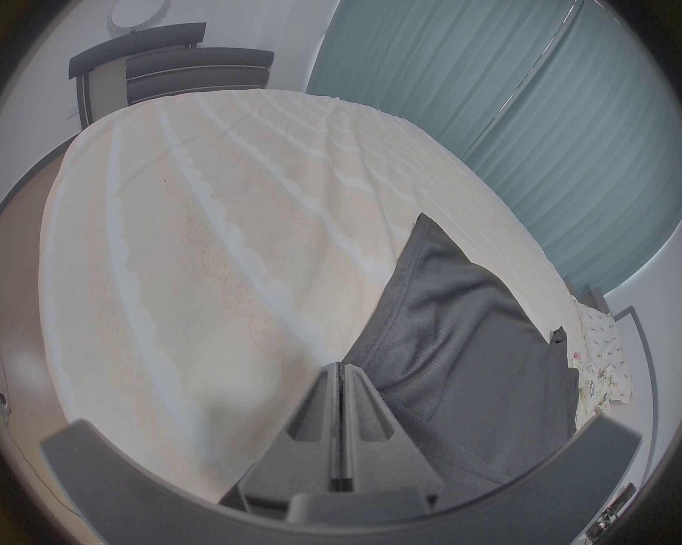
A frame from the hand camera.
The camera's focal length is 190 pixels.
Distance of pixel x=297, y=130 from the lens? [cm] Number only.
25.9

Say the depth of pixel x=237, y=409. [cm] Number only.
7.2

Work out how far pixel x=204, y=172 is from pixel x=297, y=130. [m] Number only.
0.192

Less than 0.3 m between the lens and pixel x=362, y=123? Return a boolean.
false

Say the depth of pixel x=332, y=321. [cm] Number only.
11.7

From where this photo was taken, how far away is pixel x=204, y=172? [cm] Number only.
14.0

